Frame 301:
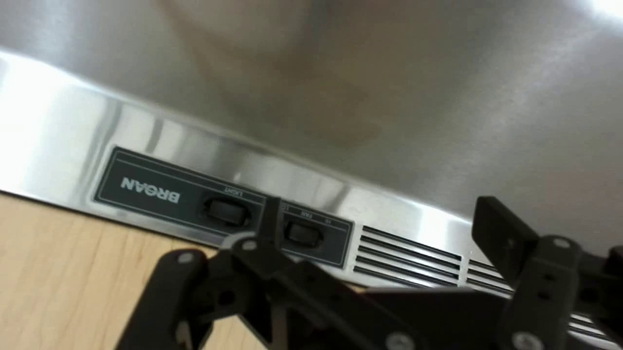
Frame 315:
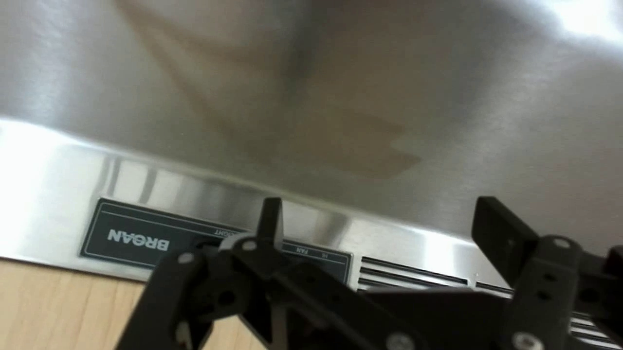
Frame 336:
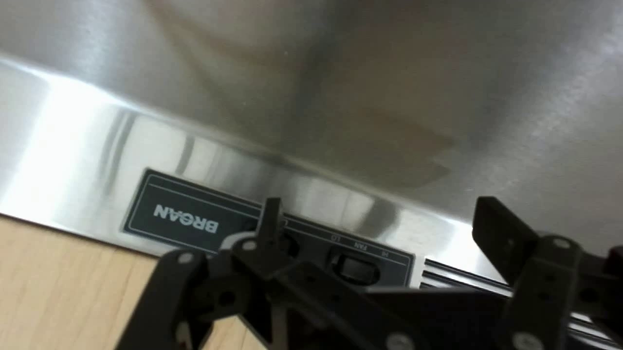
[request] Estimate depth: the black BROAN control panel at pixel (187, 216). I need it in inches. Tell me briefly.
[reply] It's 6.7 inches away.
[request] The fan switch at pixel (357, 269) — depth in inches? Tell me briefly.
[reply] I'd say 7.1 inches.
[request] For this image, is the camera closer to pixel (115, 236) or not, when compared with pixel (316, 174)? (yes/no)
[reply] yes
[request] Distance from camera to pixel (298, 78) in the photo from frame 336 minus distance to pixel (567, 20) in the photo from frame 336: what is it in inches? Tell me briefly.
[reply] by 1.6 inches
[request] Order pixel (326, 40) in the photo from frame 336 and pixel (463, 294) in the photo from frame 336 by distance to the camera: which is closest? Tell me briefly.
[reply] Pixel (463, 294) in the photo from frame 336 is the nearer one.
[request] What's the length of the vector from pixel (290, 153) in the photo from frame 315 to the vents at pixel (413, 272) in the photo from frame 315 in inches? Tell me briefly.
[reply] They're about 4.7 inches apart.
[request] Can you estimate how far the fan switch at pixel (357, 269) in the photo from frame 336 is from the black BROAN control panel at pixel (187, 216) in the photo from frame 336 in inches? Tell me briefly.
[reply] I'd say 3.4 inches.
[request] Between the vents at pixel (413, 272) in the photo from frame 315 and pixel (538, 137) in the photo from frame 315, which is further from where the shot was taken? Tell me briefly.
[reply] The vents at pixel (413, 272) in the photo from frame 315 is deeper.
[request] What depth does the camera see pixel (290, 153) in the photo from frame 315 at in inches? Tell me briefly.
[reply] I'd say 7.1 inches.
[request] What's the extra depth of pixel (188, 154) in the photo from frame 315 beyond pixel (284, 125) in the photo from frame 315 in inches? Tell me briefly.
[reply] by 1.1 inches
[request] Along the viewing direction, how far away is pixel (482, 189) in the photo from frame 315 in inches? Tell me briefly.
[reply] About 7.4 inches.
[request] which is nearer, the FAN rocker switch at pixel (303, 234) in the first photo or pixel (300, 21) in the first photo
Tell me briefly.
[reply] I'd say pixel (300, 21) in the first photo.
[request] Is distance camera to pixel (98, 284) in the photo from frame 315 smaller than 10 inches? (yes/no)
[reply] yes
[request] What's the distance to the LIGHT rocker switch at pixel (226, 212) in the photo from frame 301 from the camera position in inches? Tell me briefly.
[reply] That's 7.9 inches.
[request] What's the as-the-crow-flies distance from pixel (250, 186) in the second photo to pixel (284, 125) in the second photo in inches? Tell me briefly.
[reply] Somewhere around 2.4 inches.
